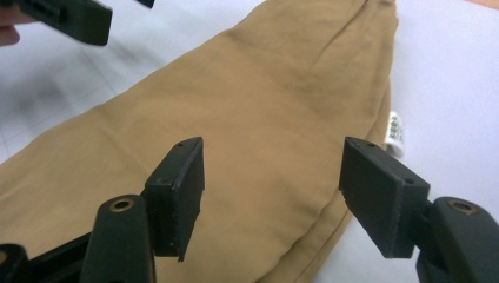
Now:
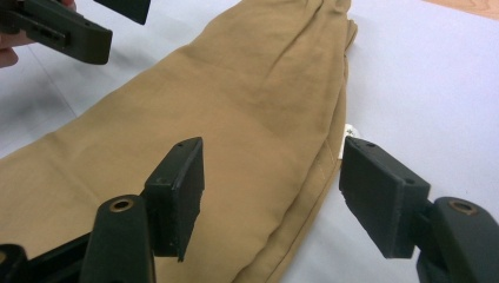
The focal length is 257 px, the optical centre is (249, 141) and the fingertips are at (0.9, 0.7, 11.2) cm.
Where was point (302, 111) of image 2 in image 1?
[350, 96]
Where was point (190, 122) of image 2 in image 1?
[235, 102]
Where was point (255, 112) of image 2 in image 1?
[303, 95]
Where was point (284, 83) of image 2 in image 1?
[332, 68]
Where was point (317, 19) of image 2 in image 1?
[367, 8]
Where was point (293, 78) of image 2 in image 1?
[342, 64]
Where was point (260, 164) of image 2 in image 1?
[307, 145]
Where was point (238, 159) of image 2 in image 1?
[285, 140]
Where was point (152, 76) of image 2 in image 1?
[197, 56]
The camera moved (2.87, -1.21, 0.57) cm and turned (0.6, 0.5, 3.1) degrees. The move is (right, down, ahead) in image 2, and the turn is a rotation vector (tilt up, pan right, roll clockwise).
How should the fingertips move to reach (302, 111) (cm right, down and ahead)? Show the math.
Same point in image 1: (350, 96)
Lens distortion: small
With the camera's turn undone = (350, 96) rotated by (-0.6, -0.5, -3.1) degrees = (345, 94)
Parallax in x = 345 - 302 = 43 px
Pixels from centre = 345 - 249 = 96 px
Depth = (focal length * move right - pixels from centre * move ahead) / parallax = (257 * 2.87 - 96 * 0.57) / 43 = (737.59 - 54.72) / 43 = 682.87 / 43 = 15.9 cm
Right of the camera = (x - centre x) * depth / focal length = (302 - 249) * 15.9 / 257 = 3.3 cm
Down from the camera = (y - centre y) * depth / focal length = (111 - 141) * 15.9 / 257 = -1.9 cm
Offset = (right, down, depth) - fingertips = (3.3, -1.9, 15.9) - (0.9, 0.7, 11.2) = (2.4, -2.6, 4.7) cm
Between the fingers? no
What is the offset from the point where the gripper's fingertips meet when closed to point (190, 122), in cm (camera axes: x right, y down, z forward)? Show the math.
Same point in image 1: (235, 102)
Lens distortion: small
With the camera's turn undone = (235, 102) rotated by (-0.6, -0.5, -3.1) degrees = (231, 106)
Parallax in x = 231 - 190 = 41 px
Pixels from centre = 231 - 249 = -18 px
Depth = (focal length * move right - pixels from centre * move ahead) / parallax = (257 * 2.87 - (-18) * 0.57) / 41 = (737.59 - (-10.26)) / 41 = 747.85 / 41 = 18.2 cm
Right of the camera = (x - centre x) * depth / focal length = (190 - 249) * 18.2 / 257 = -4.2 cm
Down from the camera = (y - centre y) * depth / focal length = (122 - 141) * 18.2 / 257 = -1.3 cm
Offset = (right, down, depth) - fingertips = (-4.2, -1.3, 18.2) - (0.9, 0.7, 11.2) = (-5.1, -2.0, 7.0) cm
Between the fingers? no
